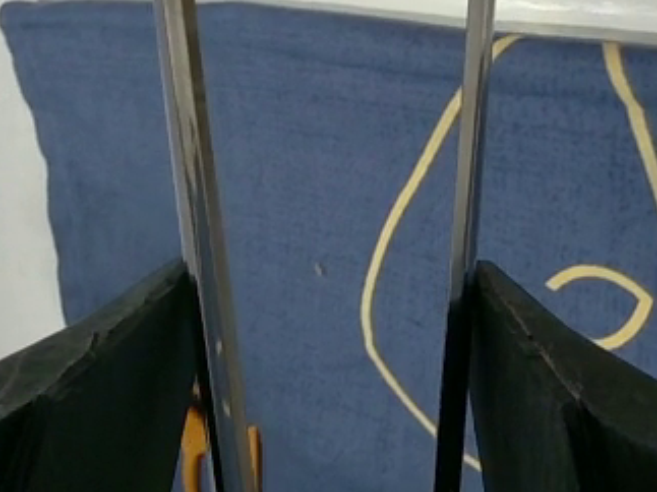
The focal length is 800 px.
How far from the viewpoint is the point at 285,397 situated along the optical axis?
350mm

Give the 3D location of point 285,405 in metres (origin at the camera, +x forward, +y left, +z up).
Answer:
(0.353, 0.018, -0.068)

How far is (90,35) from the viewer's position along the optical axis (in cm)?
35.1

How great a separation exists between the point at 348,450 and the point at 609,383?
0.26 metres

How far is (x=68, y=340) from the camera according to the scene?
105 millimetres

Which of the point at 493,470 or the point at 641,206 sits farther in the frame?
the point at 641,206

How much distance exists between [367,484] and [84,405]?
25.9 centimetres

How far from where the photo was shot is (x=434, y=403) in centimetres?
29.1

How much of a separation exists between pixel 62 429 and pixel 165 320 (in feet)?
0.13

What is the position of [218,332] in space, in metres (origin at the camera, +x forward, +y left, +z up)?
(0.138, 0.019, -0.015)

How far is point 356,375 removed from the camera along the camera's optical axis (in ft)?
1.03

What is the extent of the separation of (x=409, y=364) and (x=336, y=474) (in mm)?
79

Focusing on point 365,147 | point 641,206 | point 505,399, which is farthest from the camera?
point 365,147

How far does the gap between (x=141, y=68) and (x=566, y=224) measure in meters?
0.20

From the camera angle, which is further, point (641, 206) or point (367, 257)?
point (367, 257)

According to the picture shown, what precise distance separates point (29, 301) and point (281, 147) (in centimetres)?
28.7

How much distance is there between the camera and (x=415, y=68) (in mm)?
246

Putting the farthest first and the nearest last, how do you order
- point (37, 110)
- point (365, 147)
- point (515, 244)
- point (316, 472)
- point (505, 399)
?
point (37, 110) → point (316, 472) → point (365, 147) → point (515, 244) → point (505, 399)

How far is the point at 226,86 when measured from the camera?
0.31 meters

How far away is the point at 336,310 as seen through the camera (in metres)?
0.31

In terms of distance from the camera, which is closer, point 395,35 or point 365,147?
point 395,35

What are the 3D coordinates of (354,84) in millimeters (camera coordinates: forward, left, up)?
(265, -9, 54)

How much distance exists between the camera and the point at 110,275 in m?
0.42
